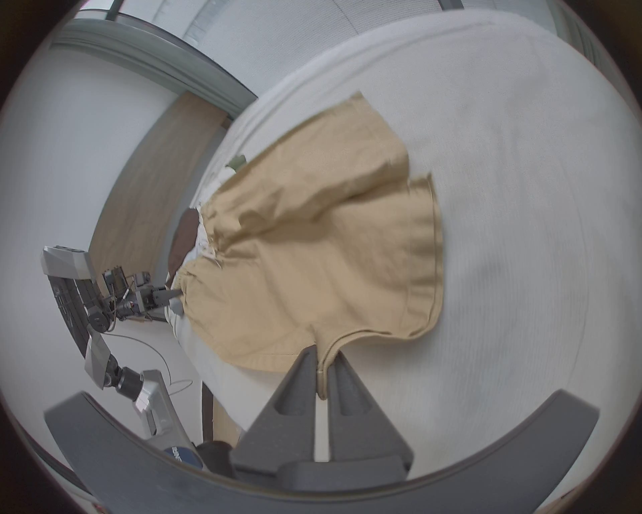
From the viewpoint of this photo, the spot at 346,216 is 167 millimeters away.
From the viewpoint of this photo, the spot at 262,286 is 232 millimeters away.
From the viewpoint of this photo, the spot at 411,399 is 104 millimeters away.
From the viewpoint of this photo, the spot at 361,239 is 152 millimeters away.
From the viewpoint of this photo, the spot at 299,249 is 210 millimeters away.
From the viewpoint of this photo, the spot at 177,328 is 507 millimeters away.
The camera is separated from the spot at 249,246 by 265 millimeters.
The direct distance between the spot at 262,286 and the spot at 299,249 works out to 77 millimeters.
